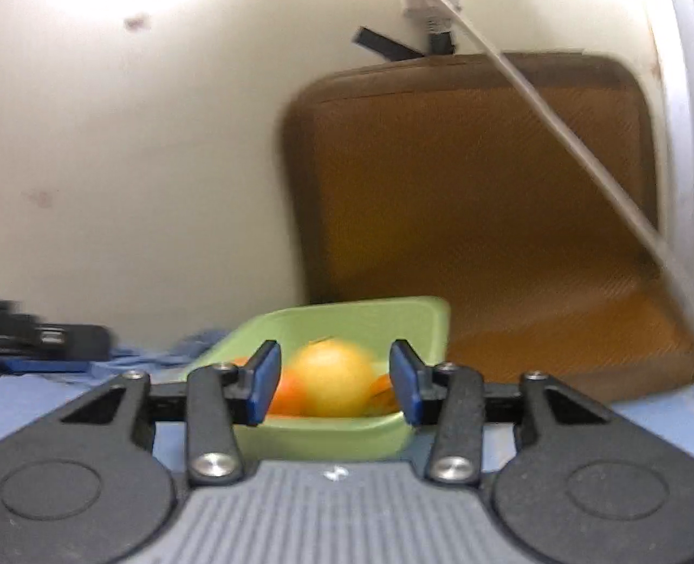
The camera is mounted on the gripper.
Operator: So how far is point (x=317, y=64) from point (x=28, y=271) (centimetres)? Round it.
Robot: ~50 centimetres
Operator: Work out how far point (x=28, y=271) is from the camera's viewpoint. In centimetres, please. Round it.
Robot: ~46 centimetres
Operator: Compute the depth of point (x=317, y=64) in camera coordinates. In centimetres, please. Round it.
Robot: ~33 centimetres
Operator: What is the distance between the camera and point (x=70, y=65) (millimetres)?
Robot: ~357 millimetres
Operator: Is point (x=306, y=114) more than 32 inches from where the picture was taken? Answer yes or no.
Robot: no
